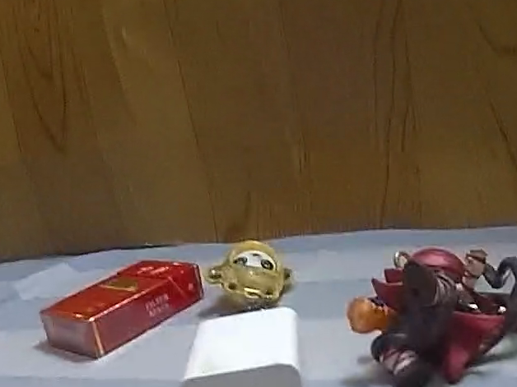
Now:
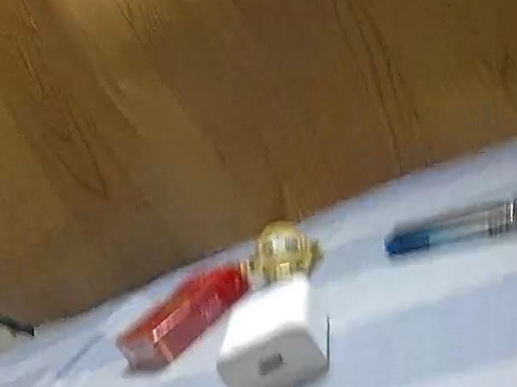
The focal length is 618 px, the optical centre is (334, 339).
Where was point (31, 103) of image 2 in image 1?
[23, 23]
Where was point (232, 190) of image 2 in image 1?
[199, 184]
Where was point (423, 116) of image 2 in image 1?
[424, 173]
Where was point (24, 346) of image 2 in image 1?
out of view
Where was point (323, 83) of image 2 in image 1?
[336, 106]
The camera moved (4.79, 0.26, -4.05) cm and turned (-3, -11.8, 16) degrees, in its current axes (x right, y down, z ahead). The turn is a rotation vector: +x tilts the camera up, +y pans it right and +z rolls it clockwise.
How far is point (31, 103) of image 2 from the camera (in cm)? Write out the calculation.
Same point in image 1: (23, 23)
Lens distortion: too large to triangulate
Depth: about 52.0 cm
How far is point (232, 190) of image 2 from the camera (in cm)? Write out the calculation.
Same point in image 1: (199, 184)
Lens distortion: too large to triangulate
Depth: about 54.7 cm
